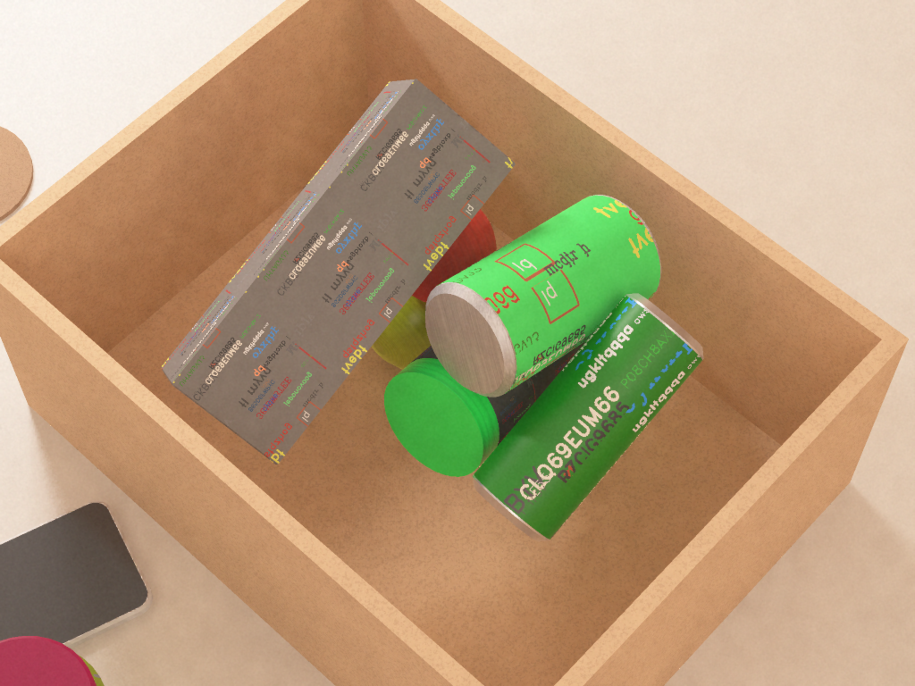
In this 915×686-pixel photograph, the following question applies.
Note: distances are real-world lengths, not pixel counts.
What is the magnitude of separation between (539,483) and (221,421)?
0.552 feet

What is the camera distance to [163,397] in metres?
1.160

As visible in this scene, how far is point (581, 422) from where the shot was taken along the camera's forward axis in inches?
38.50

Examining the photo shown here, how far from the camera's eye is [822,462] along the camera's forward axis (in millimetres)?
1018

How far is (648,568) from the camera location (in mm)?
1104

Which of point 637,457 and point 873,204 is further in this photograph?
point 873,204

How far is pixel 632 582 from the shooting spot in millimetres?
1099

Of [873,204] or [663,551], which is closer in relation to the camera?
[663,551]

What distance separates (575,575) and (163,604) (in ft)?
0.781

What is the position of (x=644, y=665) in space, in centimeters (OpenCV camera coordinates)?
(9.7, 16.8, 98.6)

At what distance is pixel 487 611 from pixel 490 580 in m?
0.019

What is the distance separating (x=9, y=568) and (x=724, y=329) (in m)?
0.436

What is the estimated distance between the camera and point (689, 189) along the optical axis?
103.6cm

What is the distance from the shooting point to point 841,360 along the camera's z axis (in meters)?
1.031

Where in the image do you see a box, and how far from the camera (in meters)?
[337, 267], 0.992 meters

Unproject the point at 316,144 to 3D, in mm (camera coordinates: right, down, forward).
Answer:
(-90, -127, 1217)

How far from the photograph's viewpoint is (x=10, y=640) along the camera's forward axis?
3.103 ft

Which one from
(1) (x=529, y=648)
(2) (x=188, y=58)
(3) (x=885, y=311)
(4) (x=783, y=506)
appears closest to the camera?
(4) (x=783, y=506)
